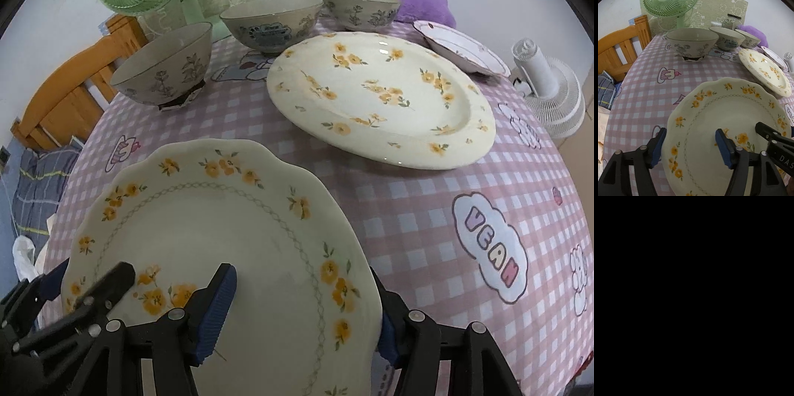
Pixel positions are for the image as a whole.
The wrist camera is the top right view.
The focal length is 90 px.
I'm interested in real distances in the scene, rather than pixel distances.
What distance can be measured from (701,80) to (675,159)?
15.3 centimetres

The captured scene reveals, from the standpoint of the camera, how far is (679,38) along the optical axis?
212 mm

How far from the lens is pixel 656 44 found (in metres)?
0.305

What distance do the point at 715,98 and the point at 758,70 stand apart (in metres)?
0.208

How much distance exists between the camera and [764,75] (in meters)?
0.221

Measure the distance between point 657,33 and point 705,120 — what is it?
57.0 cm

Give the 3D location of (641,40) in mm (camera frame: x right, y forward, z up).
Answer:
(-314, 406, 352)

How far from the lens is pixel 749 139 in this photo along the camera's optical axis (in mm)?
119

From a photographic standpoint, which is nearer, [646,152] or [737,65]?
[646,152]

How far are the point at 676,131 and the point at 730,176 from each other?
0.330ft

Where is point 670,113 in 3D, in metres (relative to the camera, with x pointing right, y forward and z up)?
(-0.042, 0.146, -0.026)

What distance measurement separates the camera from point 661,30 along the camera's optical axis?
0.415 metres

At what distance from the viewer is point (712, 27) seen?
0.858ft

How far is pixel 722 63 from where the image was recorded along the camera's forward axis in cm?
23.5

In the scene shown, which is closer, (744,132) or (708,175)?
(708,175)

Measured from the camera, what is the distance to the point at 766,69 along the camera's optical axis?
0.792 feet

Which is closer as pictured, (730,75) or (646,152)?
(646,152)
